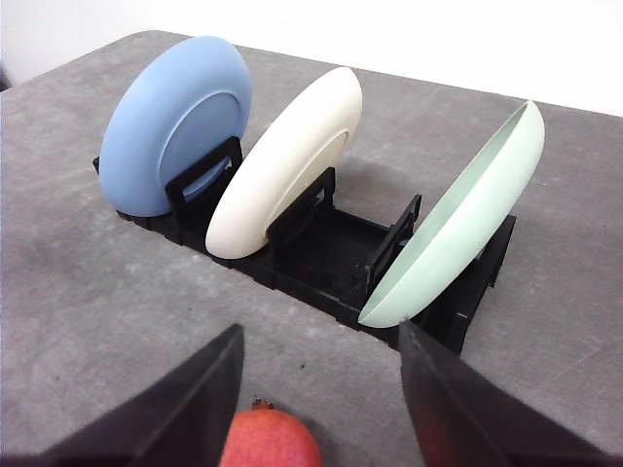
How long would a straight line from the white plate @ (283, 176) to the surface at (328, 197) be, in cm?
14.0 centimetres
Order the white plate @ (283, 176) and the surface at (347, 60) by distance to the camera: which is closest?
the white plate @ (283, 176)
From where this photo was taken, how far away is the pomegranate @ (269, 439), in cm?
25.5 centimetres
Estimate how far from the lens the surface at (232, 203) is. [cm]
32.1 centimetres
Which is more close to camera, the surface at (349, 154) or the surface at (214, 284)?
the surface at (214, 284)
